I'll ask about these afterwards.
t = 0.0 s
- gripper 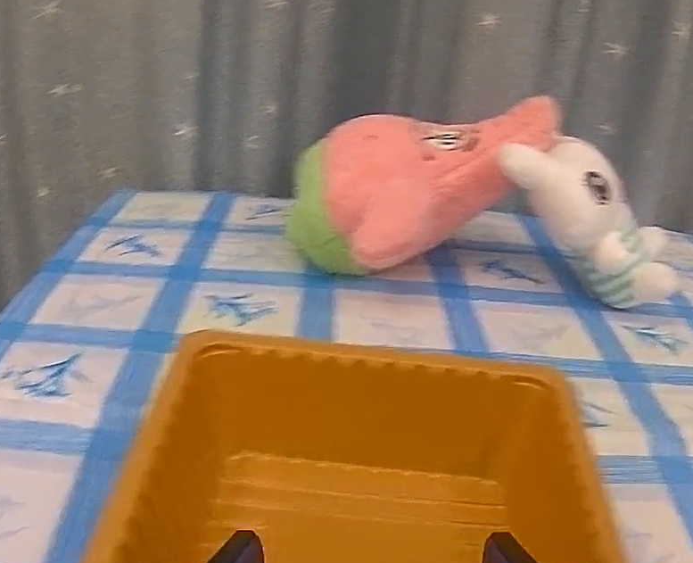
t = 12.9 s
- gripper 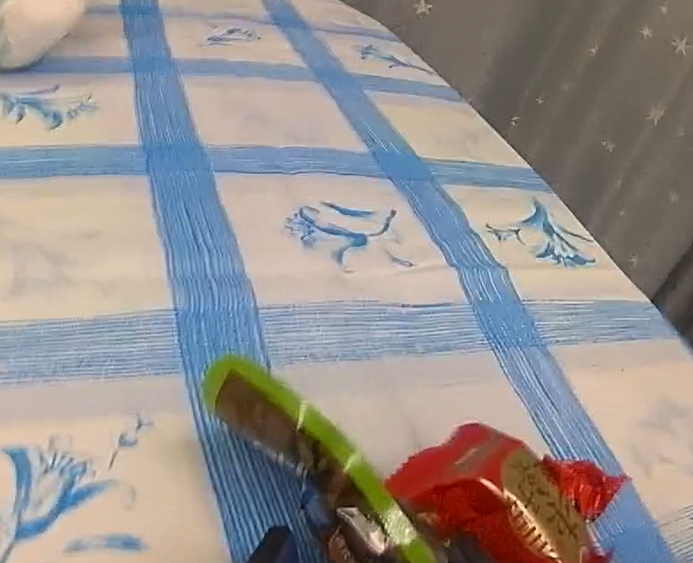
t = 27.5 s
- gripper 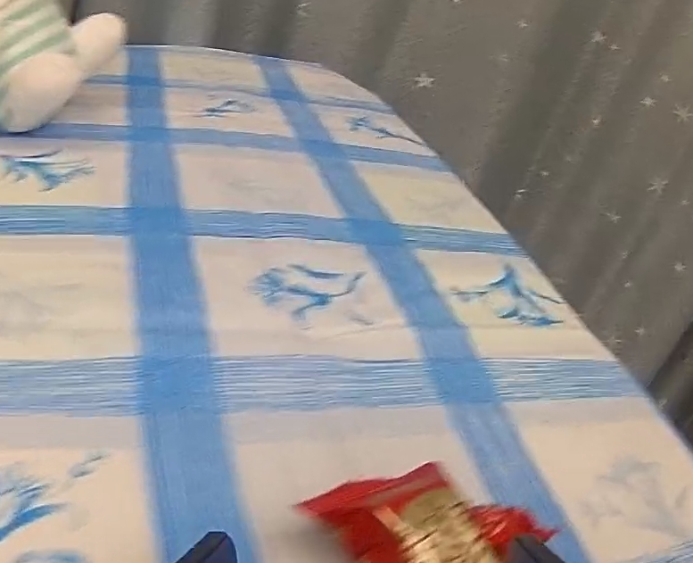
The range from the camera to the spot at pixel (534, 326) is 32.7 centimeters.
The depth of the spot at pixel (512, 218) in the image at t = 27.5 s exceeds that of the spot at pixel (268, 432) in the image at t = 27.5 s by 77.0 centimeters.
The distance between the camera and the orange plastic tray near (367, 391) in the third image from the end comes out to 36.0 centimeters.
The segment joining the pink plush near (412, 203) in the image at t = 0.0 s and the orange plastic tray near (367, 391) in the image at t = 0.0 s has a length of 20.5 centimeters.
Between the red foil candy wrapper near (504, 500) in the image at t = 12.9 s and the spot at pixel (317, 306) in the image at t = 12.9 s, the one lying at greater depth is the spot at pixel (317, 306) in the image at t = 12.9 s.
